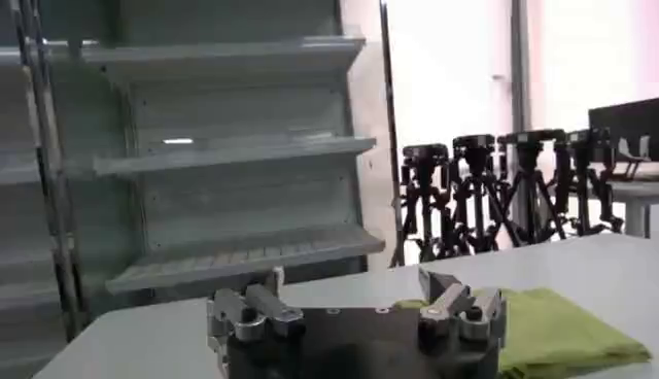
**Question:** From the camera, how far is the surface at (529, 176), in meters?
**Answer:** About 1.510 meters.

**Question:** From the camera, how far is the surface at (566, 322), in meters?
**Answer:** About 0.437 meters.

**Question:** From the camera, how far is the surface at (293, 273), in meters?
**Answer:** About 1.471 meters.

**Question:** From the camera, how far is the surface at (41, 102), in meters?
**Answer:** About 0.873 meters.

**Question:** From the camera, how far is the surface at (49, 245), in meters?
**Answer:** About 1.306 meters.

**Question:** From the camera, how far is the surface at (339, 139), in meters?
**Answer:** About 1.172 meters.

